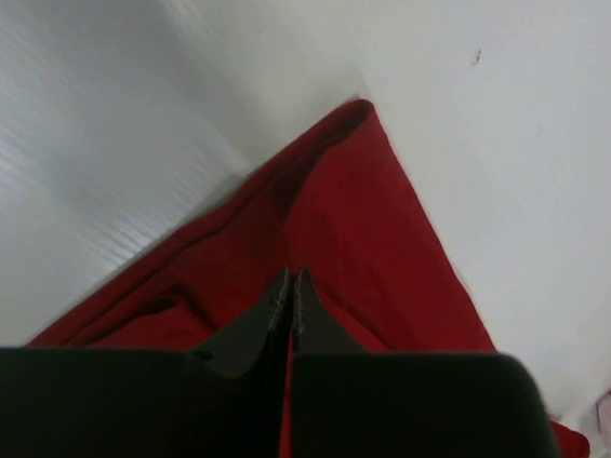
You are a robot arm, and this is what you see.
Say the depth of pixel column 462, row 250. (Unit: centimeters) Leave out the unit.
27.8
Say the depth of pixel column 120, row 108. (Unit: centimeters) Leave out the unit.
15.3
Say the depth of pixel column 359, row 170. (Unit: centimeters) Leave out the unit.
20.4
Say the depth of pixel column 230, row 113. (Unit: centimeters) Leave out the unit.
17.0
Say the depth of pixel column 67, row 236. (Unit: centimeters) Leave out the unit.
17.1
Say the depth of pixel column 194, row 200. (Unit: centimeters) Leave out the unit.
18.4
